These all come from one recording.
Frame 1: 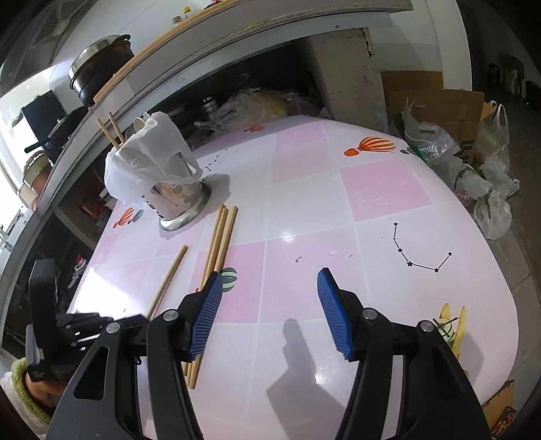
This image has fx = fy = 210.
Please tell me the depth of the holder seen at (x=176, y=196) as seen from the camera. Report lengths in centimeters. ~30.4 cm
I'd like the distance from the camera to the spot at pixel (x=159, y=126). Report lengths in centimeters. ~23.5 cm
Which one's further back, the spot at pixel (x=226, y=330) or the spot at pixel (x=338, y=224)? the spot at pixel (x=338, y=224)
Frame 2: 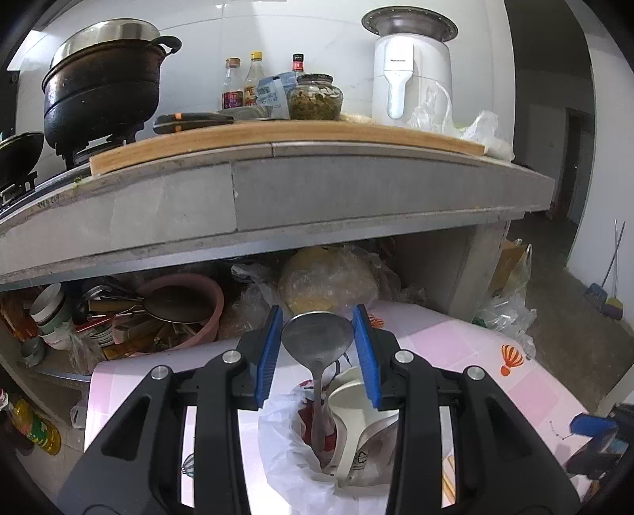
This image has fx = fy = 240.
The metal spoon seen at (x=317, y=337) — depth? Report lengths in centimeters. ~11.8 cm
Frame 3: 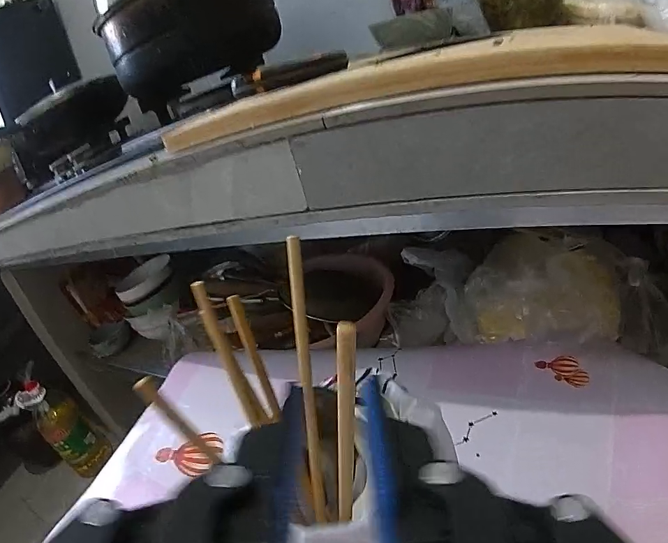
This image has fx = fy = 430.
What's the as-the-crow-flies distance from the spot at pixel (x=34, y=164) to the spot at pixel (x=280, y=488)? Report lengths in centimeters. ~95.8 cm
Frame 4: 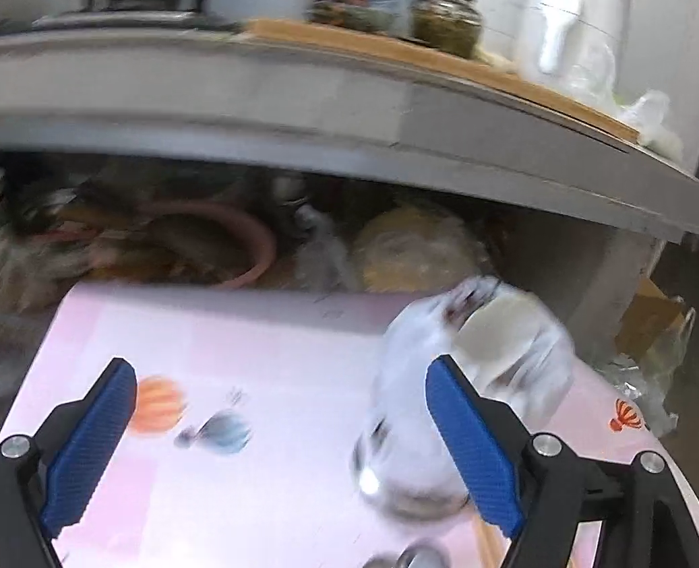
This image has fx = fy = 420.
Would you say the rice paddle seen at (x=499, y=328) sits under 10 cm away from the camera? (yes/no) no
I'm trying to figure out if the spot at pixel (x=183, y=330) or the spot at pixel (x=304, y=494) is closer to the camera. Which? the spot at pixel (x=304, y=494)
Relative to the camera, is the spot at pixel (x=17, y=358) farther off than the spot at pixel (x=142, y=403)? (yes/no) yes
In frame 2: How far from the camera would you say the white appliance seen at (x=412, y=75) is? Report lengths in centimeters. ~42.1 cm
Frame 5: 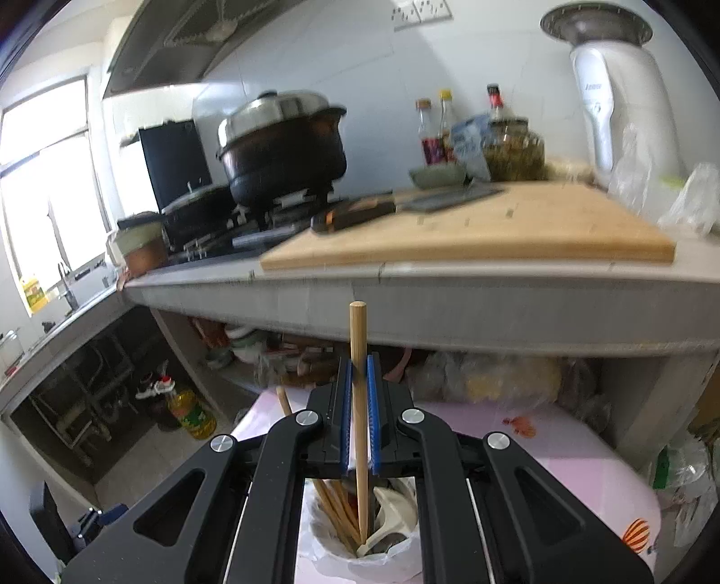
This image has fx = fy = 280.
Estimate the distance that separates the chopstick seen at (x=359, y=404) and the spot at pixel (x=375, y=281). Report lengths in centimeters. ~14.2 cm
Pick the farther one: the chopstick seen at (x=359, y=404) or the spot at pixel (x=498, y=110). the spot at pixel (x=498, y=110)
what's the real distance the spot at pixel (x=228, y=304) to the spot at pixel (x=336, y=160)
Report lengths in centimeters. ~35.0 cm
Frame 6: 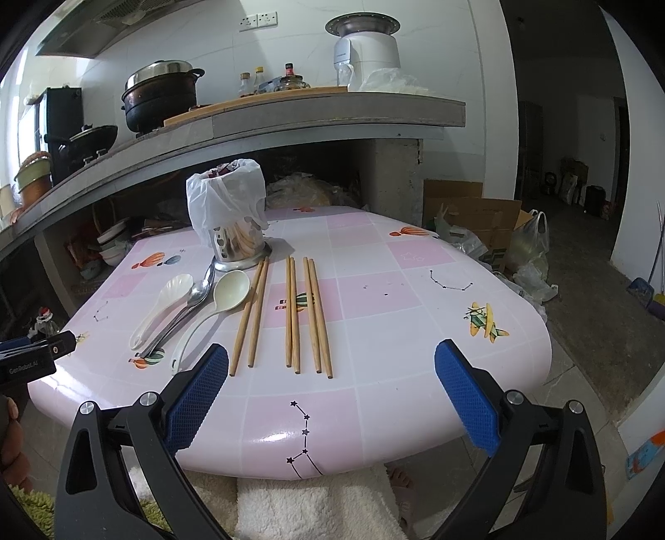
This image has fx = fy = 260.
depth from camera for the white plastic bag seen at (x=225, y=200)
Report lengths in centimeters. ~36.0 cm
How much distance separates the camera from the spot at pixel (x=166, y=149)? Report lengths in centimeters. ~46.6 cm
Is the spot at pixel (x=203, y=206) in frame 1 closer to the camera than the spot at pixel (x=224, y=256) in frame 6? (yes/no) yes
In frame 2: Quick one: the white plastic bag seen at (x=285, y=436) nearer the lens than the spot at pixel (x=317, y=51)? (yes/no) yes
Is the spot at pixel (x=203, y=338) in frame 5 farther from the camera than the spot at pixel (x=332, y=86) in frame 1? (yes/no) yes
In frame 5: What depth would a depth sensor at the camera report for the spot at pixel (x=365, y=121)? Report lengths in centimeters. ~68.0 cm
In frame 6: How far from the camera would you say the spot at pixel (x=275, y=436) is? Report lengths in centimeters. ~17.4 cm
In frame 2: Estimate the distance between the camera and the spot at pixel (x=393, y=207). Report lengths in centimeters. ~22.4 cm
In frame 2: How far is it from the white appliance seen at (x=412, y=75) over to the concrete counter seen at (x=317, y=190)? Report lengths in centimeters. ~47.3 cm
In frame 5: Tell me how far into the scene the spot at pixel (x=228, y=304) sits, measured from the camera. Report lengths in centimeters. ~39.4 cm
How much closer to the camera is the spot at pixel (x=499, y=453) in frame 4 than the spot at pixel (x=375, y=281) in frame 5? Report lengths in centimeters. 16.3 cm
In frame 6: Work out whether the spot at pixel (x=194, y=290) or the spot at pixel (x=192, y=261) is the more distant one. the spot at pixel (x=192, y=261)
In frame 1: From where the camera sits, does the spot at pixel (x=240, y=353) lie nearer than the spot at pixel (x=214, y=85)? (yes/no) yes
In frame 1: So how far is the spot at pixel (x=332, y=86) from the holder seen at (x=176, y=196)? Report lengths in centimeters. ~37.8 cm
